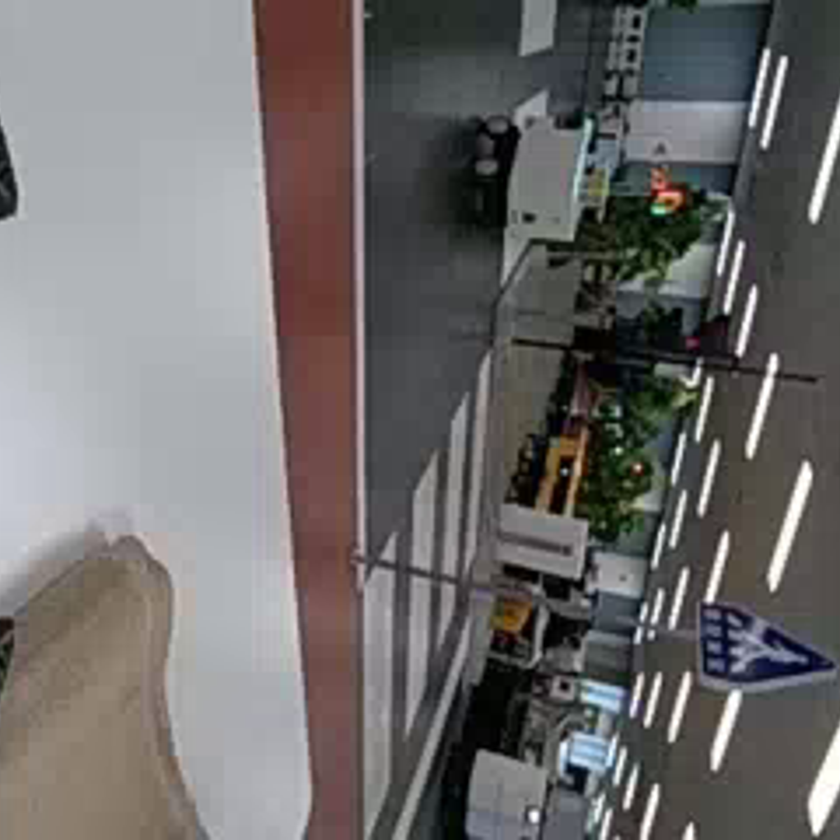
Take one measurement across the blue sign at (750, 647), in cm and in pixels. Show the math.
True size ≈ 41.4 cm
Edge pixels: (701, 647), (810, 647)
Apparent size = 810 - 701 = 109 px
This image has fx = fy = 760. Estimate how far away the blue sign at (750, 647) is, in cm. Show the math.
Distance = focal length · true size / apparent size = 760 · 41.4 / 109 = 288.7 cm
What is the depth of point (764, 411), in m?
7.742
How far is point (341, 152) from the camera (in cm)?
291.0
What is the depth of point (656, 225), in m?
8.280
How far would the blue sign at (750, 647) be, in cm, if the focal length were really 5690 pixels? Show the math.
Distance = focal length · true size / apparent size = 5690 · 41.4 / 109 = 2161.2 cm
